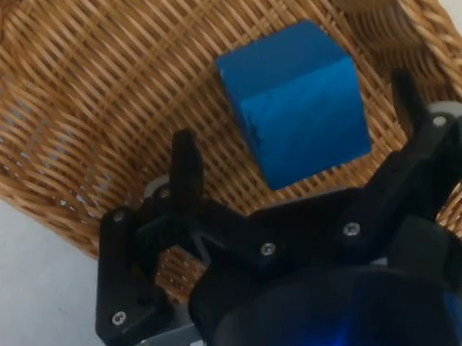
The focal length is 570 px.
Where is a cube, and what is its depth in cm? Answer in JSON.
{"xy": [296, 116], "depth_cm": 23.8}
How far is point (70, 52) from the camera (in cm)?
26.7
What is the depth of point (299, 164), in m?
0.251
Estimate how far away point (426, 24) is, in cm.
23.3
